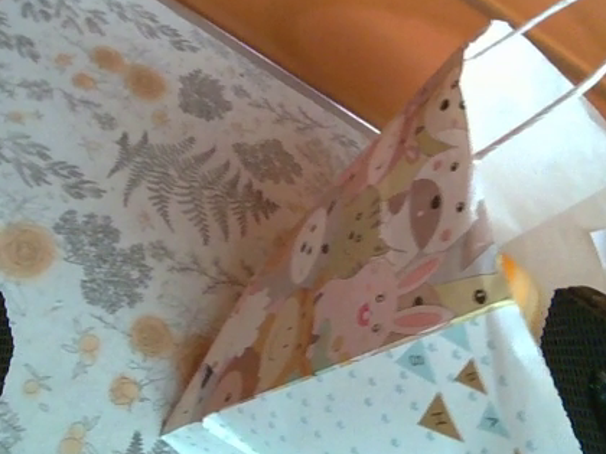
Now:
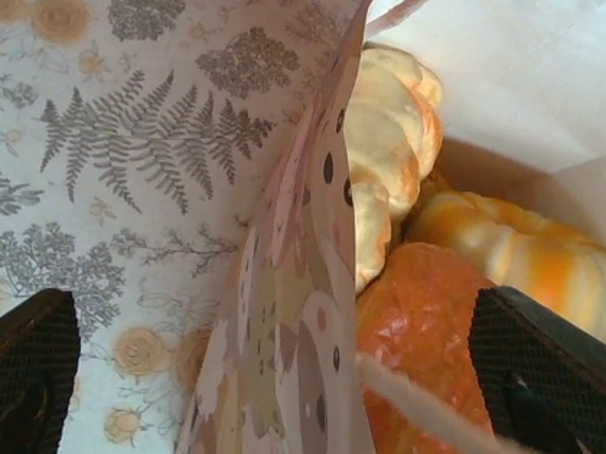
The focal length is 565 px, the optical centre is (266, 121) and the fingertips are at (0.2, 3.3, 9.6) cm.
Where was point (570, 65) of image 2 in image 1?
[519, 156]
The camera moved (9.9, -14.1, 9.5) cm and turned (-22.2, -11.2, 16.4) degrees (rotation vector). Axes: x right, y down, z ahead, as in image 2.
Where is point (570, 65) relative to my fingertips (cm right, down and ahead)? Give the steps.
Match in image 1: (519, 156)
Lens distortion: small
With the camera's turn undone = (519, 156) rotated by (22.2, 11.2, -16.4) degrees = (660, -188)
Shift in y = -188 - 65 = -253 px
Pixels from centre = -188 - 121 = -309 px
Depth = (focal length * move down - pixels from centre * move ahead) / shift = (565 * (-14.1) - (-309) * 9.5) / (-253) = (-7966.5 - (-2935.5)) / (-253) = -5031 / (-253) = 19.9 cm
Right of the camera = (x - centre x) * depth / focal length = (570 - 266) * 19.9 / 565 = 10.7 cm
Down from the camera = (y - centre y) * depth / focal length = (65 - 121) * 19.9 / 565 = -2.0 cm
Offset = (right, down, depth) - fingertips = (10.7, -2.0, 19.9) - (0.2, 3.3, 9.6) = (10.5, -5.3, 10.3) cm
Between the fingers? no
